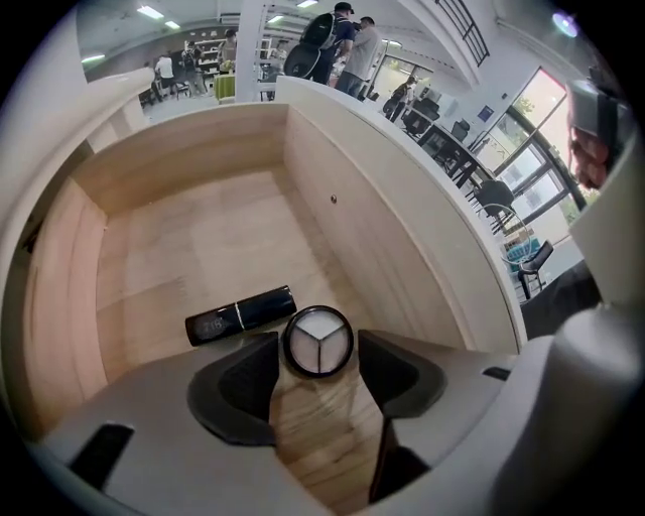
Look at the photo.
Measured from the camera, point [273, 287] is 4 inches away.
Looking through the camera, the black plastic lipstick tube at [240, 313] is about 3 inches away.
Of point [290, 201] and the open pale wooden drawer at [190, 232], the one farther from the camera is point [290, 201].
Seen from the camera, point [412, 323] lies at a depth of 3 inches.
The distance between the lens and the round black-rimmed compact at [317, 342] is 4 inches.
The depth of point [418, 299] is 3 inches.
